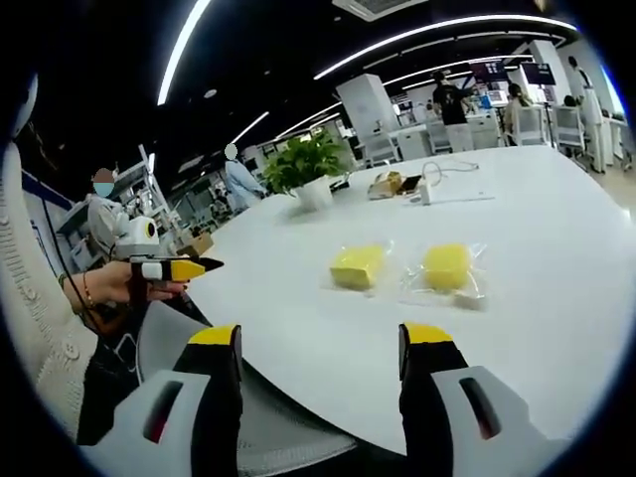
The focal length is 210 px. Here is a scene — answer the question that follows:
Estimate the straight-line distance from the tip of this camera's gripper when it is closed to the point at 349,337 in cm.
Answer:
19.0

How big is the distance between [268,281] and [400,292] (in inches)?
13.90

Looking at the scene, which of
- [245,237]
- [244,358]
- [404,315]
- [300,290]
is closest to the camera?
[404,315]

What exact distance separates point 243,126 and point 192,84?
2.495 m

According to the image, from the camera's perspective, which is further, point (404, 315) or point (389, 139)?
point (389, 139)

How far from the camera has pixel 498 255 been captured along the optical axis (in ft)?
0.872

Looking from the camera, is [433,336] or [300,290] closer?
[433,336]

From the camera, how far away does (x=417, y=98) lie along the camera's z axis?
4477 mm

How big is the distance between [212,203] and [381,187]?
5670 mm

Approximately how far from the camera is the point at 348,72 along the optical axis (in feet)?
13.290

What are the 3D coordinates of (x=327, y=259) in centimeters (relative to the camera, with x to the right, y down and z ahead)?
(1.9, 6.1, 51.9)

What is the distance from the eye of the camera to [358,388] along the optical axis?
0.675 feet

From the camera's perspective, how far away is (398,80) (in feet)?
14.681

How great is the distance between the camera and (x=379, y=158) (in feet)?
10.747

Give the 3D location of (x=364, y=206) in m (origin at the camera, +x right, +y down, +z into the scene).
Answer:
(0.160, -0.105, 0.735)

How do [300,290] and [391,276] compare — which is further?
[300,290]

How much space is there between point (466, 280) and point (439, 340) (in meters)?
0.254

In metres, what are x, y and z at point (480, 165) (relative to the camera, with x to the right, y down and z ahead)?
(0.639, -0.278, 0.617)

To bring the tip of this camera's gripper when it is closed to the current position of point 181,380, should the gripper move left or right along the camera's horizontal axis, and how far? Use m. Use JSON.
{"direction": "left", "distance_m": 0.063}

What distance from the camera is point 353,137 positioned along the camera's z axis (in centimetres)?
523.1

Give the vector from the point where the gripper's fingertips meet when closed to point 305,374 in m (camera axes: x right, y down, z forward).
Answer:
(-0.031, 0.144, 0.125)

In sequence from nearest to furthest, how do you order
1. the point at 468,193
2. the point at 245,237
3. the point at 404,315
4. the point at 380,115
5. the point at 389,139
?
the point at 404,315 → the point at 468,193 → the point at 245,237 → the point at 389,139 → the point at 380,115

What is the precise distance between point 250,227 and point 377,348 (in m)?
1.103

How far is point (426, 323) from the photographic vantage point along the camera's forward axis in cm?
24.5

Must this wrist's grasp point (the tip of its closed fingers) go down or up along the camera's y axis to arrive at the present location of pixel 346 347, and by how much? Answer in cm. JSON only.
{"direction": "down", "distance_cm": 10.7}

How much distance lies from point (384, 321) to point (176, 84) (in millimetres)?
3733

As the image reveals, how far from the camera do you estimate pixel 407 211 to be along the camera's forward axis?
56.3 centimetres
